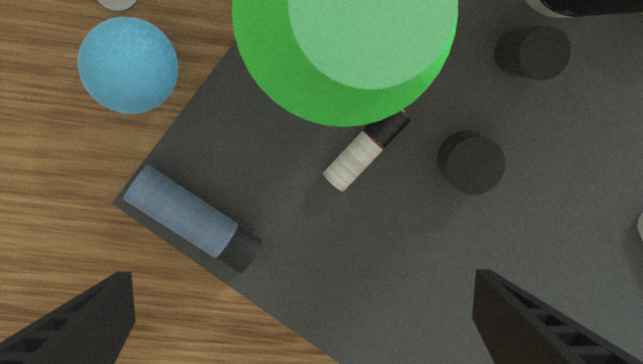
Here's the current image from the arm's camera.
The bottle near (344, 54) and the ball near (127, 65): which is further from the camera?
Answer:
The ball.
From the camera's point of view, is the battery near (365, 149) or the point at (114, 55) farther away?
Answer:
The battery near (365, 149).
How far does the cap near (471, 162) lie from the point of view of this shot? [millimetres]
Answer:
267 mm.
